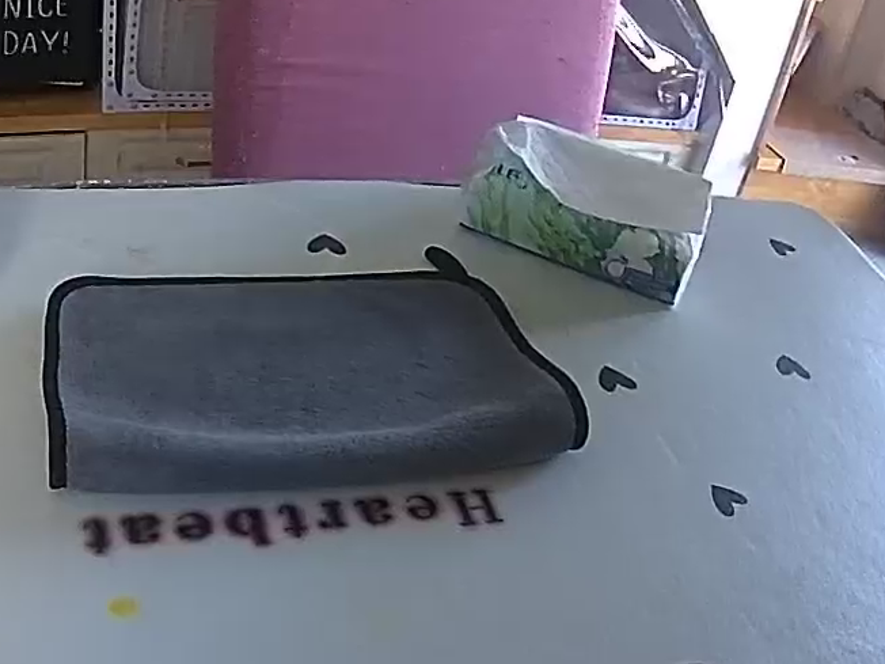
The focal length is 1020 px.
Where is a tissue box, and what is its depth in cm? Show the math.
Location: (588, 228)
Edges: (475, 162), (701, 248)
Size in the image = √((701 − 475)² + (248 − 162)²) = 242 px
Physical size ≈ 17.7 cm
Distance from the camera = focal length × physical size / size in the image = 1020 × 17.7 / 242 = 74.6 cm
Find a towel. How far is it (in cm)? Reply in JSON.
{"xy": [291, 383], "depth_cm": 58.0}
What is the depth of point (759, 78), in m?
2.166
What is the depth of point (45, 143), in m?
1.897
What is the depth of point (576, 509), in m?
0.550
